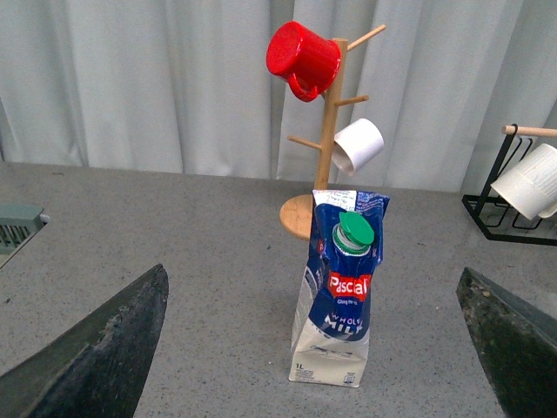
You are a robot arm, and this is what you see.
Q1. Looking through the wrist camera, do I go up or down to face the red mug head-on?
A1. up

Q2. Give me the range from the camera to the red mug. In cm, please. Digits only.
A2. 41.0

